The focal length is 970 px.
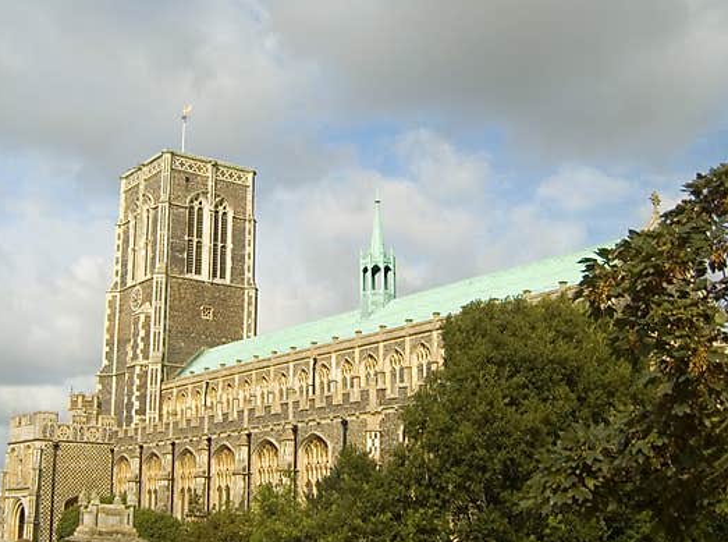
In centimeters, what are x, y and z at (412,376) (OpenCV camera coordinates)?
(199, 437, 4004)

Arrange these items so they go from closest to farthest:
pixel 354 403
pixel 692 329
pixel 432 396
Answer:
1. pixel 692 329
2. pixel 432 396
3. pixel 354 403

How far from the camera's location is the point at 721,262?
7.41 m

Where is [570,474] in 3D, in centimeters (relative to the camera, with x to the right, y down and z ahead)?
(163, 162, 779)

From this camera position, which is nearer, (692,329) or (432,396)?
(692,329)

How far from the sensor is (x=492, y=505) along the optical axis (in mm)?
16864

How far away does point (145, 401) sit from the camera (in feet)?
185

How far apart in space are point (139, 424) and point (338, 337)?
15346mm

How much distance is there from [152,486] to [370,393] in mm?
19012

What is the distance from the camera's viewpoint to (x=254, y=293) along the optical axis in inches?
2455

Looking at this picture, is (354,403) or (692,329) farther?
(354,403)

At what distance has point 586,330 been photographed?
63.1 feet

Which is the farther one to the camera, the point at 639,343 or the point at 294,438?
the point at 294,438

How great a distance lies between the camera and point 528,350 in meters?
18.0

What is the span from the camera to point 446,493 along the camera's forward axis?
16705 mm

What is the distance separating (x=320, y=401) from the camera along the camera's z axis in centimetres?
4249

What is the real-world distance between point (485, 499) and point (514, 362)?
2664 mm

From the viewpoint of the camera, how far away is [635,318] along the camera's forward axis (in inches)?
294

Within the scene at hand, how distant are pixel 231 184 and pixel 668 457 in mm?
57516

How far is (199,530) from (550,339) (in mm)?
16038

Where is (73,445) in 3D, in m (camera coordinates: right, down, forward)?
(-16.95, 10.13, 55.10)

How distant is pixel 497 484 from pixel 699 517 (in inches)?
330

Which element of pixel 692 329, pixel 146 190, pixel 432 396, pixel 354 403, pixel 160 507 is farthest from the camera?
pixel 146 190
